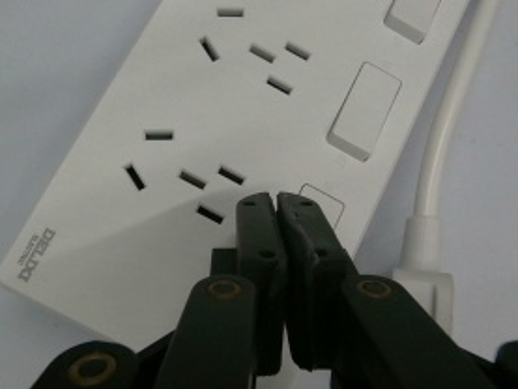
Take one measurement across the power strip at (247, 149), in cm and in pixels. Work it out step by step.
Actual size: about 8.4 cm
Edges: (120, 72), (368, 222)
Apparent size = sqrt((368 - 120)^2 + (222 - 72)^2) = 290 px
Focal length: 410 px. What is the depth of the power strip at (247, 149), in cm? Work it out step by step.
Distance = focal length * actual size / apparent size = 410 * 8.4 / 290 = 11.9 cm
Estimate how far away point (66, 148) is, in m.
0.135
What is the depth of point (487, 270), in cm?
14.7
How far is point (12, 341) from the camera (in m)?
0.126
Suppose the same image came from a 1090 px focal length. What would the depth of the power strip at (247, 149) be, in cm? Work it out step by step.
Distance = focal length * actual size / apparent size = 1090 * 8.4 / 290 = 31.6 cm
